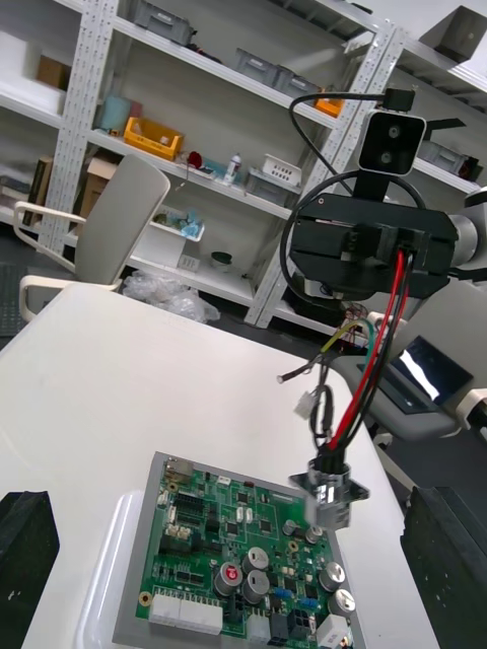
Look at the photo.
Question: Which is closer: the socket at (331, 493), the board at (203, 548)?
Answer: the socket

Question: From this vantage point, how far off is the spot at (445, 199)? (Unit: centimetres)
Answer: about 289.8 cm

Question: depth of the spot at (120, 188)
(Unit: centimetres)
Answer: about 128.4 cm

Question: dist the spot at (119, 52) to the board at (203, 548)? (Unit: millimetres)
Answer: about 2927 mm

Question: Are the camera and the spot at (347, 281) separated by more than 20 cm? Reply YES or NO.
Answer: YES

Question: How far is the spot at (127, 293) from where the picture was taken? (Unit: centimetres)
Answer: about 286.2 cm

